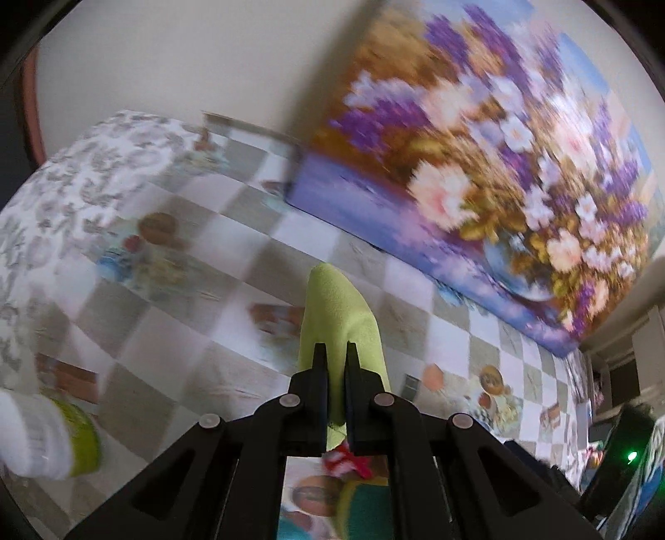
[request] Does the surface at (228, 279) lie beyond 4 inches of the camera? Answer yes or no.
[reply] yes
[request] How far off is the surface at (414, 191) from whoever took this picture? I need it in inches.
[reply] 10.0 inches
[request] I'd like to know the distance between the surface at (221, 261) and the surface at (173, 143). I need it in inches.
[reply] 9.7 inches
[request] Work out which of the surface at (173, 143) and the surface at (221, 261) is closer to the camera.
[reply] the surface at (221, 261)
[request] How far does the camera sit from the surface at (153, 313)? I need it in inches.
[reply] 7.3 inches
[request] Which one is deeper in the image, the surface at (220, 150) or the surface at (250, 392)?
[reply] the surface at (220, 150)
